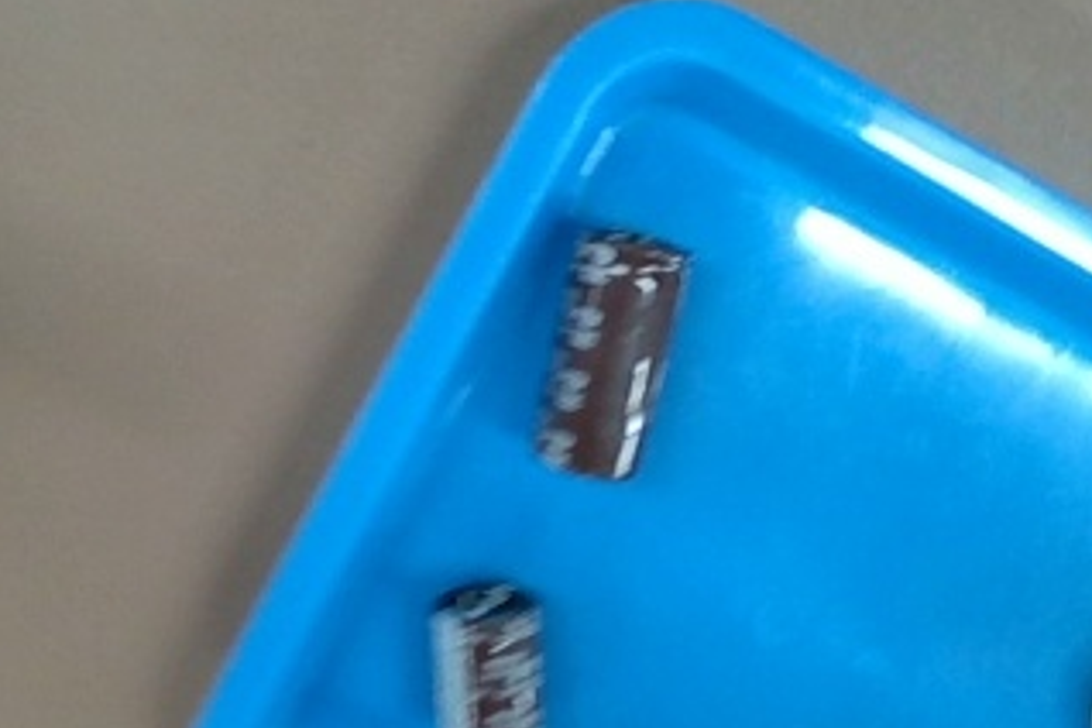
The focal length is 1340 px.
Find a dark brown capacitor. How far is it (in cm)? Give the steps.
Location: (630, 276)
Edge pixels: (586, 472), (637, 234)
Span in pixels = √((637 − 586)² + (472 − 234)²) = 243 px
Physical span ≈ 6.1 cm
Depth = focal length × physical span / span in pixels = 1340 × 6.1 / 243 = 33.6 cm
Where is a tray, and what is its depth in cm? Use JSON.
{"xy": [966, 437], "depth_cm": 36.5}
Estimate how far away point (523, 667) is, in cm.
36.3
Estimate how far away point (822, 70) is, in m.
0.312
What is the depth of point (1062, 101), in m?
0.340
